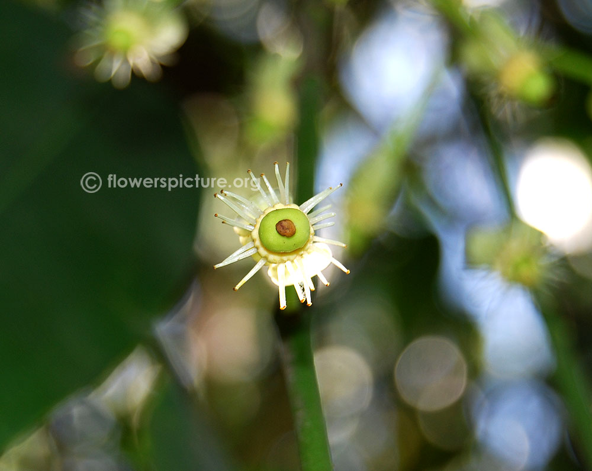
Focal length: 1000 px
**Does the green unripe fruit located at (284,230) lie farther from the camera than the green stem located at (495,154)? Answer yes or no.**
no

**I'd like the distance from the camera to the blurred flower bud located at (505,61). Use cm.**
Roughly 10.7 cm from the viewpoint.

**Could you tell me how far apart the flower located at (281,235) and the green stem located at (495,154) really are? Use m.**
About 0.037 m apart.

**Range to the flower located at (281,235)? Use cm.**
The depth is 7.7 cm.

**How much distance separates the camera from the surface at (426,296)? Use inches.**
Somewhere near 5.4 in.

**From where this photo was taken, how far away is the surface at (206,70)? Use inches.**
4.8 in or so.

